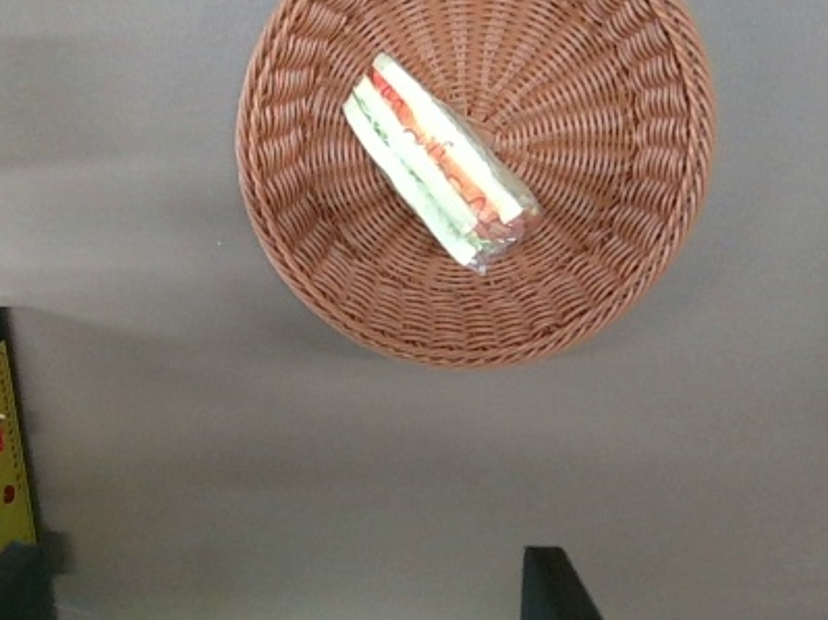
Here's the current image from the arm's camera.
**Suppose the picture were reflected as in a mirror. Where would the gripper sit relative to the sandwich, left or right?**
right

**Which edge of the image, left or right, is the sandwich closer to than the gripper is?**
right

